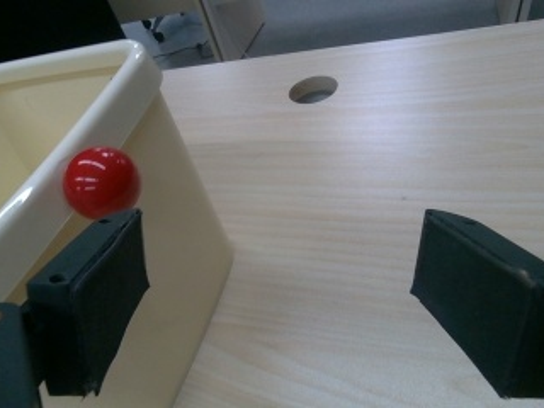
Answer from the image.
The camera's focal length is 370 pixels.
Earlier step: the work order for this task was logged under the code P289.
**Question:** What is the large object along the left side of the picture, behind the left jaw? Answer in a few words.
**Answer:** A cream plastic bin

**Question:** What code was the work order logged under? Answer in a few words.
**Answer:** P289

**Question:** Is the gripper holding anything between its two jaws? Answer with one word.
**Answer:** No

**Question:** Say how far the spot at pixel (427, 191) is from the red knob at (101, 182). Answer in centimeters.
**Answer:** Approximately 21.8 cm.

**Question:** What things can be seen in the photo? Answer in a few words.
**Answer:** Red ball, cream bin, wooden table, black gripper jaws

